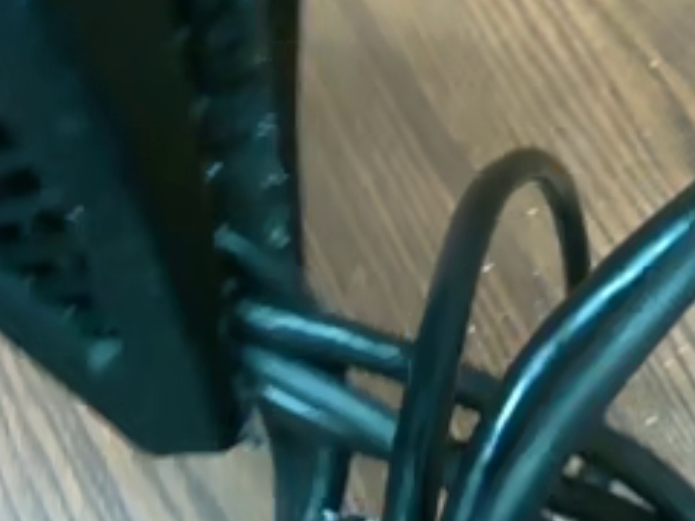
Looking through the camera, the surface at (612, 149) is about 0.282 m away.
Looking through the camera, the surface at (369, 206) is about 0.296 m away.
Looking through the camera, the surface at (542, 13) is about 0.311 m away.
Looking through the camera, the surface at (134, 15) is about 0.078 m away.
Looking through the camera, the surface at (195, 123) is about 0.088 m away.
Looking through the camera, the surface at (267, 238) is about 0.101 m away.
